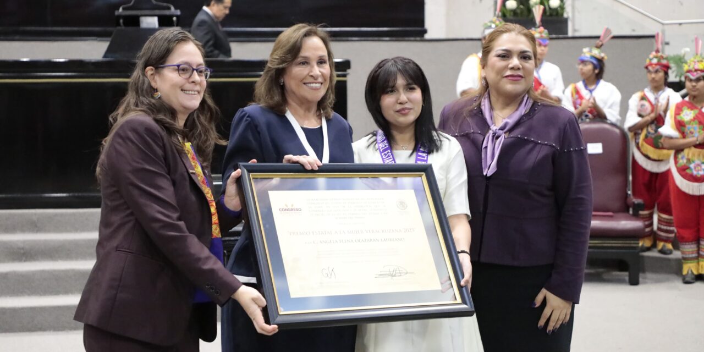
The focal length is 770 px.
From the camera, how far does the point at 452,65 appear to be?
356 inches

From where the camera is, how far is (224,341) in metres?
2.45

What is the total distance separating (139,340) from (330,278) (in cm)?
55

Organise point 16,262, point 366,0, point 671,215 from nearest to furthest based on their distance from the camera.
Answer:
point 16,262
point 671,215
point 366,0

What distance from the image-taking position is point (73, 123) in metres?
6.23

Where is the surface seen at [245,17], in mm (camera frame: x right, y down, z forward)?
(-1363, -2032, 9867)

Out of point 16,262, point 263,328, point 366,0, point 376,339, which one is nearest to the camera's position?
point 263,328

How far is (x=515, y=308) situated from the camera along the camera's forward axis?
264 centimetres

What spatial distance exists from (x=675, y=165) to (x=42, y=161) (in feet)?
17.2

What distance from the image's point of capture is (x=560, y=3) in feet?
31.4

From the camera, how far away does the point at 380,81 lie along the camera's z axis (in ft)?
8.55

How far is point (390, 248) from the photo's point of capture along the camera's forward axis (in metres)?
2.34

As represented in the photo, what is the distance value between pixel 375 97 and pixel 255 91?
41cm

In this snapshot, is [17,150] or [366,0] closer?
[17,150]

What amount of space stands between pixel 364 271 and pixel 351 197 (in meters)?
0.24

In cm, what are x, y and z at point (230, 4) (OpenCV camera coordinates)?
(-129, -182, 816)

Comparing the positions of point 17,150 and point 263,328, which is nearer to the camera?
point 263,328

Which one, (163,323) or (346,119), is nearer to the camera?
(163,323)

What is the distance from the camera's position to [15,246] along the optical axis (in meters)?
5.70

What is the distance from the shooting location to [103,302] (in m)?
2.06

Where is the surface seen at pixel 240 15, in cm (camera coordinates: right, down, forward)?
(-143, -205, 986)

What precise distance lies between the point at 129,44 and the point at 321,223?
5.34 metres

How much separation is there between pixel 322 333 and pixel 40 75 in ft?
15.3
